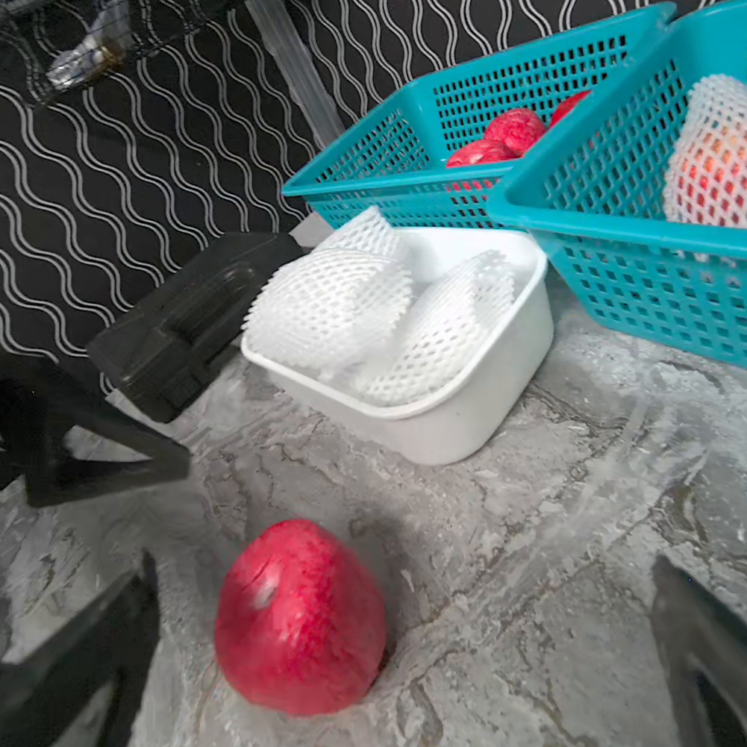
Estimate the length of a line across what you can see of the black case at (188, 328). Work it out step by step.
True span ≈ 22.5 cm
Opposite edges: (120, 390), (290, 237)
Span in pixels = sqrt((290 - 120)^2 + (390 - 237)^2) = 229 px
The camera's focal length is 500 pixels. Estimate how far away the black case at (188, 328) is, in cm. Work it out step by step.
Depth = focal length * true span / span in pixels = 500 * 22.5 / 229 = 49.1 cm
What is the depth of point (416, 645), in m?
0.241
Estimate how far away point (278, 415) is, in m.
0.433
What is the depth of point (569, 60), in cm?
51.7
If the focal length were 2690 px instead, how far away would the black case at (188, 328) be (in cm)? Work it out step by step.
Depth = focal length * true span / span in pixels = 2690 * 22.5 / 229 = 264.3 cm
